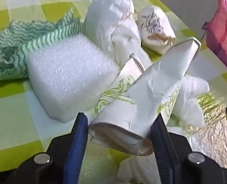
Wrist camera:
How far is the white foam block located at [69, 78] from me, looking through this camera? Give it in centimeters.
It's 18 cm away.
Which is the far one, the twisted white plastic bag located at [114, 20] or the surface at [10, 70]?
My answer is the twisted white plastic bag located at [114, 20].
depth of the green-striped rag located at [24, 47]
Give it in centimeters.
20 cm, roughly.
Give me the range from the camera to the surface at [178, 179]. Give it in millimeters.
Roughly 71 mm from the viewpoint.
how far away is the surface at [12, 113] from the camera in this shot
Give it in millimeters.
The camera is 197 mm from the surface at [12, 113].
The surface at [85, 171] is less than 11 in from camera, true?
Yep.
